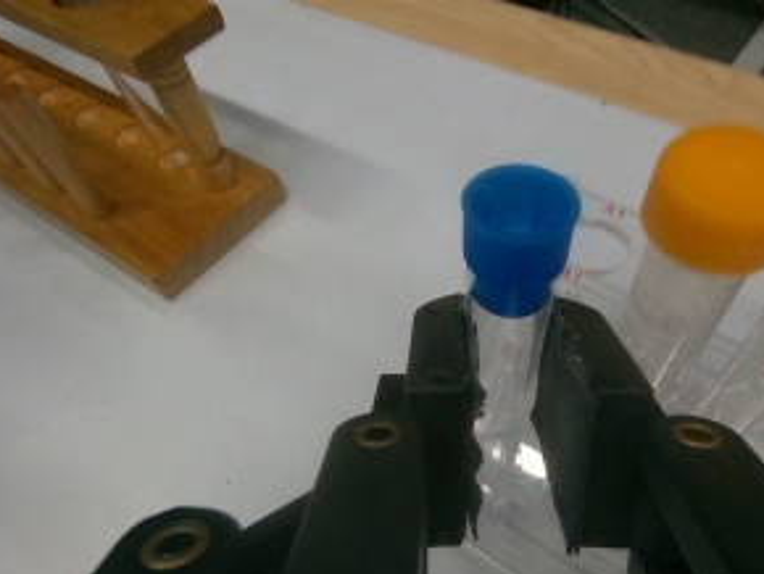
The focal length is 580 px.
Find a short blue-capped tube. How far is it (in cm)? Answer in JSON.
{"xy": [520, 201], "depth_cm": 6.5}
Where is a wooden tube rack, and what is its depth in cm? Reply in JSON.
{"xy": [125, 169], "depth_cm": 24.4}
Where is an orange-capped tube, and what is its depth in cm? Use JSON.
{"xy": [728, 193], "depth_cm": 7.5}
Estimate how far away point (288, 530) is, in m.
0.067
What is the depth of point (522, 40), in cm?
35.6
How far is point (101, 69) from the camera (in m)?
0.320
